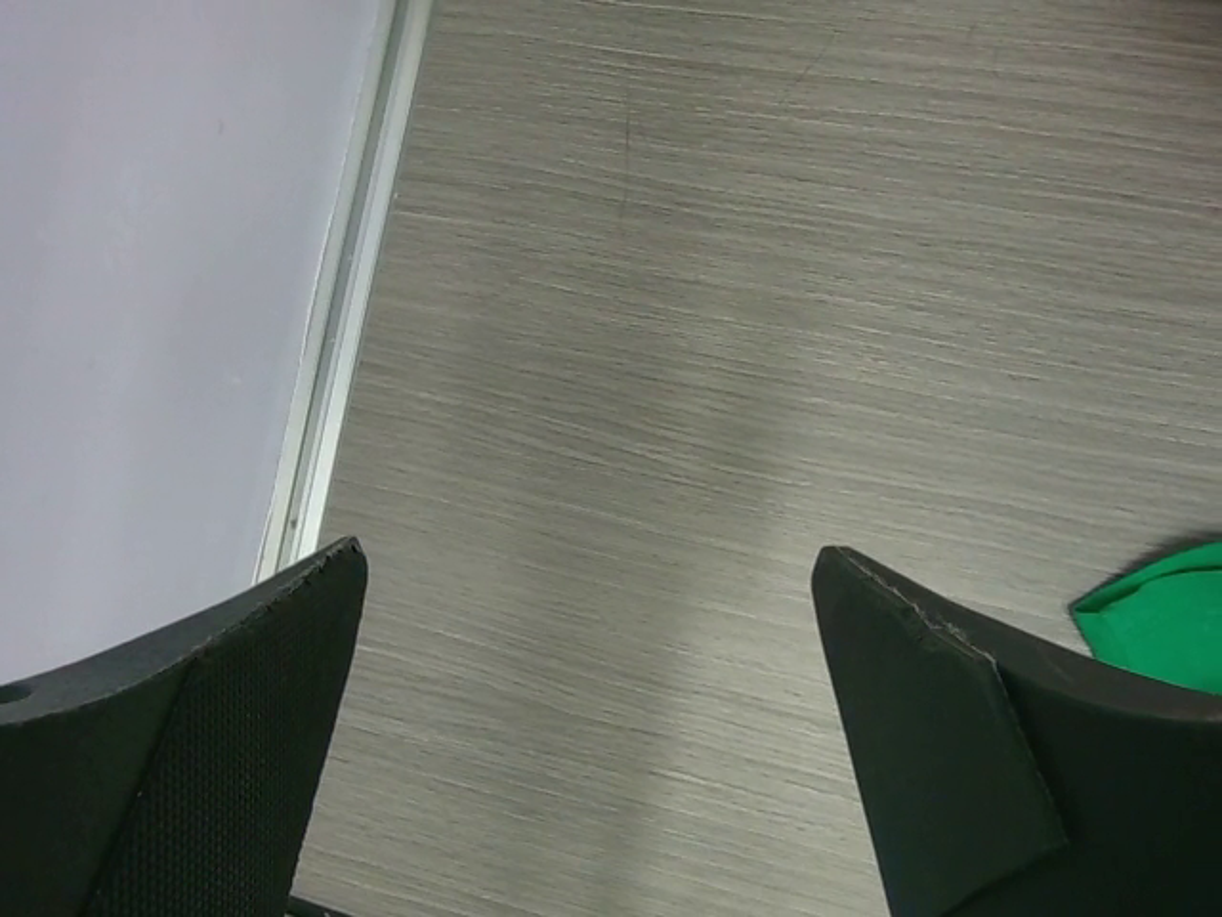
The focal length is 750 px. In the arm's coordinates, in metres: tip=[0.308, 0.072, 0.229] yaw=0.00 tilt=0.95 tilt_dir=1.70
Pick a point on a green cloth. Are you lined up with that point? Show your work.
Green cloth: at (1152, 621)
Spot straight below the gripper: (680, 527)
Gap right in the picture ≈ 0.205 m
Gap up in the picture ≈ -0.041 m
Picture right, in the arm's axes = (cos(yaw), sin(yaw)) = (cos(0.00), sin(0.00)) = (1.000, 0.000)
Picture up, in the arm's axes = (-sin(yaw), cos(yaw)) = (0.000, 1.000)
Move = gap right × picture right + gap up × picture up = 0.205 × (1.000, 0.000) + (-0.041) × (0.000, 1.000) = (0.205, -0.041) m
Goal = tip + move = (0.308, 0.072) + (0.205, -0.041) = (0.513, 0.031) m
Length of the move = √(0.205² + (-0.041)²) = 0.209 m
Lined up (within 0.02 m)? 0.209 ≥ 0.02, so no
